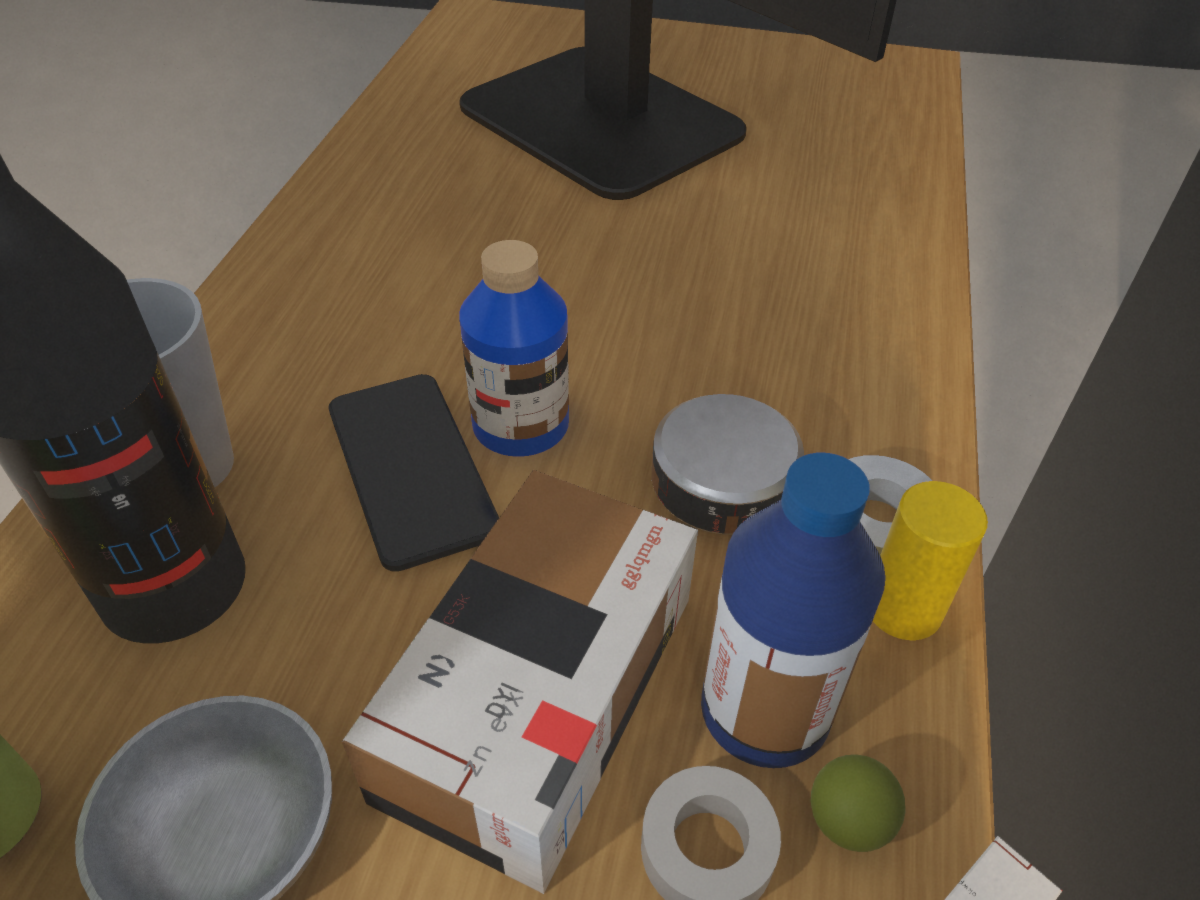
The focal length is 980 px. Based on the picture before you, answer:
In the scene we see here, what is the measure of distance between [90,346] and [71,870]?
0.747 feet

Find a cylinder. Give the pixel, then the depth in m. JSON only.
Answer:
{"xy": [927, 557], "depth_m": 0.454}

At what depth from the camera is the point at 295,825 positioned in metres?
0.428

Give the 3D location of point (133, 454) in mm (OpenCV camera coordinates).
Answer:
(-198, 2, 414)

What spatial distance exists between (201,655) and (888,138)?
27.12 inches

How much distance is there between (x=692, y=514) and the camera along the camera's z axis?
540mm

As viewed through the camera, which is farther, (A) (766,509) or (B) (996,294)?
(B) (996,294)

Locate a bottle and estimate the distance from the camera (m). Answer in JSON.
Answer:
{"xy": [792, 615], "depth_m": 0.370}

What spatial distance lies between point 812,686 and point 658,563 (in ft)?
0.308

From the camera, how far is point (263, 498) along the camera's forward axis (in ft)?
1.848

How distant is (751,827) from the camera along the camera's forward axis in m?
0.417

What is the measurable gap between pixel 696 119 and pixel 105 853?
69.9 cm

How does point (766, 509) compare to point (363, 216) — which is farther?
point (363, 216)

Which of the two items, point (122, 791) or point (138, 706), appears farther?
point (138, 706)

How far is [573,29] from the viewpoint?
0.993 meters

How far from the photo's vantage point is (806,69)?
0.938 meters

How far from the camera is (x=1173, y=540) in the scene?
2.938 ft

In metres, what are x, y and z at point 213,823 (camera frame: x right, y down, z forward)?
(-0.170, 0.165, 0.430)

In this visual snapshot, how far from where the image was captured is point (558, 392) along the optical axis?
56.7 cm
